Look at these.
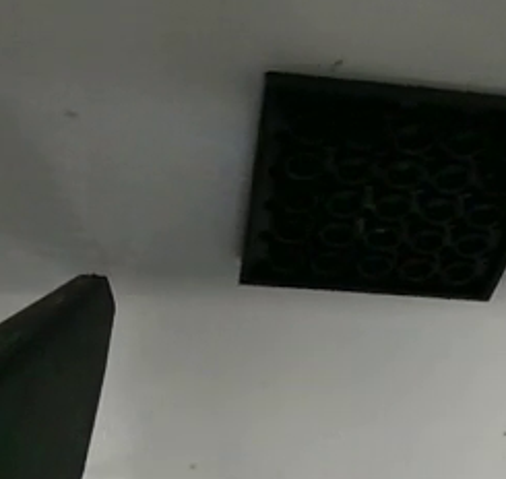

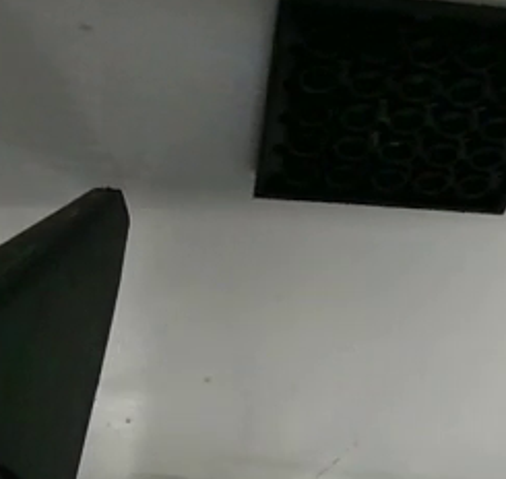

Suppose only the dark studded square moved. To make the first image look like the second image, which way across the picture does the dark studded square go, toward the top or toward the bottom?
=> Toward the top
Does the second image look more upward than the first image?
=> No
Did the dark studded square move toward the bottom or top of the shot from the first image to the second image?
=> Top
